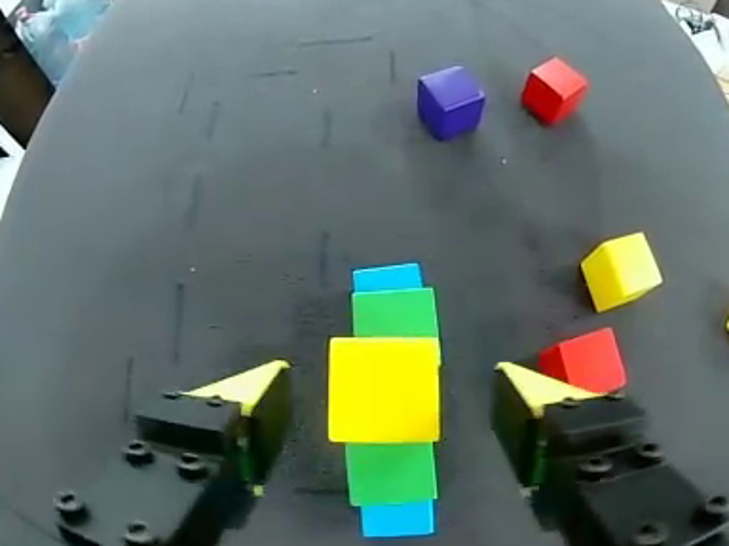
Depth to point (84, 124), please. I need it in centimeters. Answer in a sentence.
Point (84, 124) lies at roughly 27.1 centimeters from the camera.
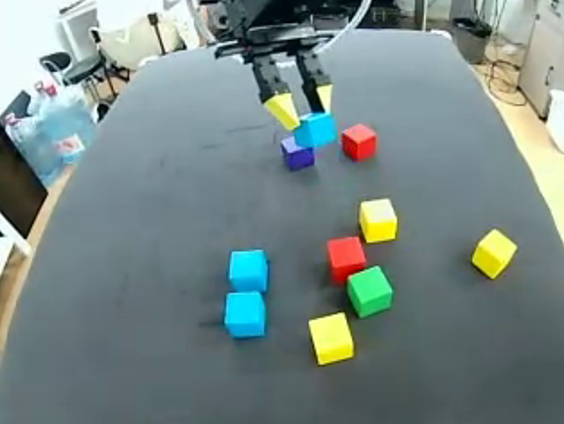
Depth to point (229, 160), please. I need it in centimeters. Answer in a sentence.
Point (229, 160) lies at roughly 50.6 centimeters from the camera.
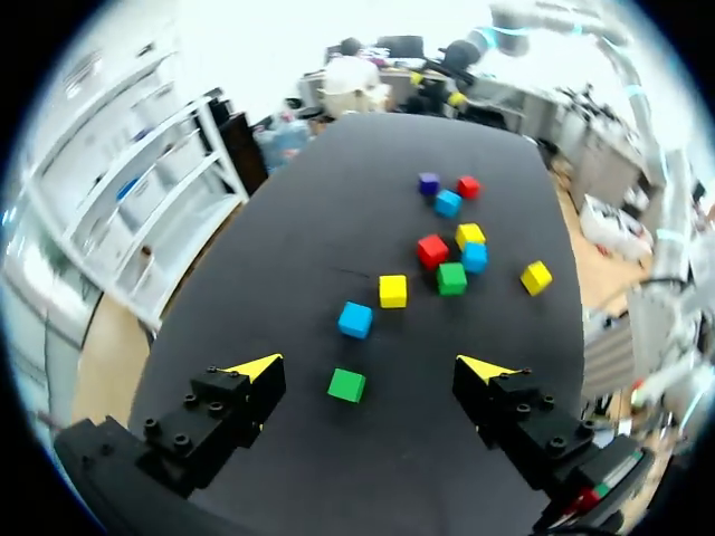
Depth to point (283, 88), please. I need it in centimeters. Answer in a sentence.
Point (283, 88) lies at roughly 192.5 centimeters from the camera.
